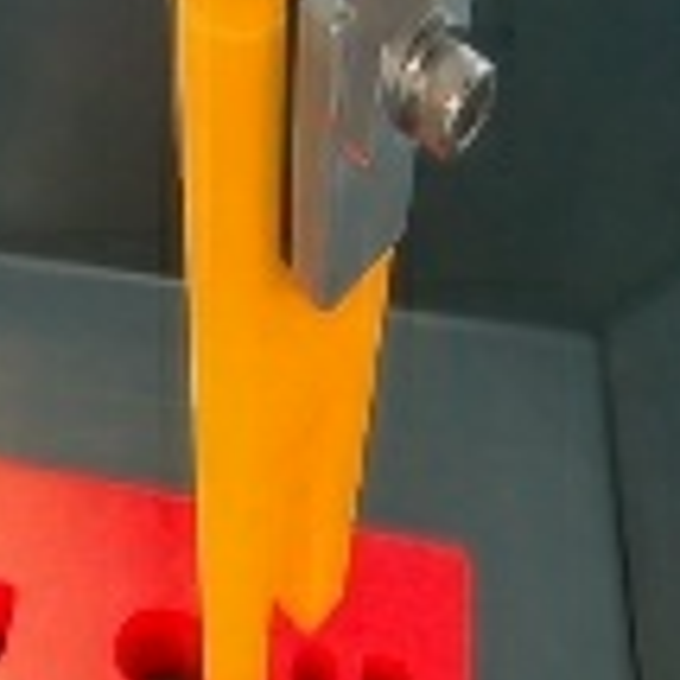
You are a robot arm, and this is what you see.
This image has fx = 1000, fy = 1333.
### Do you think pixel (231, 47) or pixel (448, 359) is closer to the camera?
pixel (231, 47)

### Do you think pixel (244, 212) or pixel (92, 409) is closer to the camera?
pixel (244, 212)

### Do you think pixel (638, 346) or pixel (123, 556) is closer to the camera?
pixel (123, 556)

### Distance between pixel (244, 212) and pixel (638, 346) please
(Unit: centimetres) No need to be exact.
38 cm

